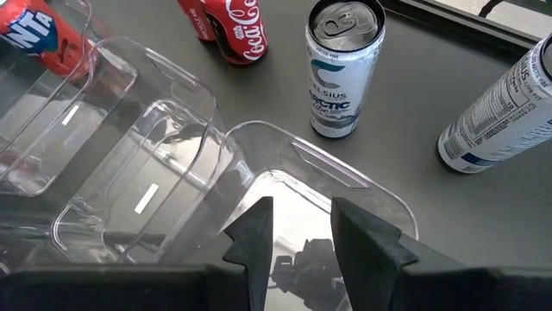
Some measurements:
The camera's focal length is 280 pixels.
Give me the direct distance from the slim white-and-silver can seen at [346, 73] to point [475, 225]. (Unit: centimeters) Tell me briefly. About 21.3 cm.
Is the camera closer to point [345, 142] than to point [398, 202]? No
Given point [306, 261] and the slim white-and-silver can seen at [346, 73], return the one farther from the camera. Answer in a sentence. Point [306, 261] is more distant.
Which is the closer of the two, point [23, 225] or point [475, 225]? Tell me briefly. Point [475, 225].
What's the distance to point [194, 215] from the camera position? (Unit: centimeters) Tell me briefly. Looks like 31.9 cm.
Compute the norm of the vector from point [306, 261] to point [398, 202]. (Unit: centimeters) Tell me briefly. Straight line: 12.9 cm.
